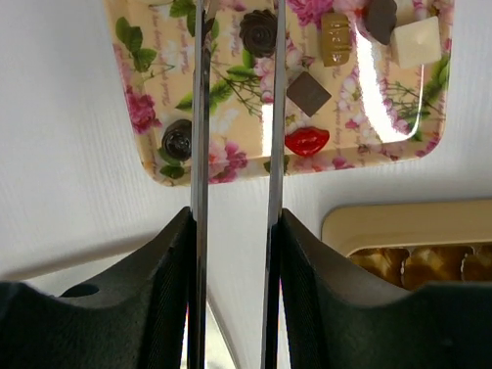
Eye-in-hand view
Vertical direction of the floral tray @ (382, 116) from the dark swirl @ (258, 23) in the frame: down
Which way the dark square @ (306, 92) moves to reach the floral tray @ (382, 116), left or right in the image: right.
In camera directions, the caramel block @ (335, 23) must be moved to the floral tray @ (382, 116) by 4.4 cm to the right, 5.0 cm down and 4.2 cm forward.
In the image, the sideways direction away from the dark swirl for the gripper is left.
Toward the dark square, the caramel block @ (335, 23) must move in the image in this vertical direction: down.
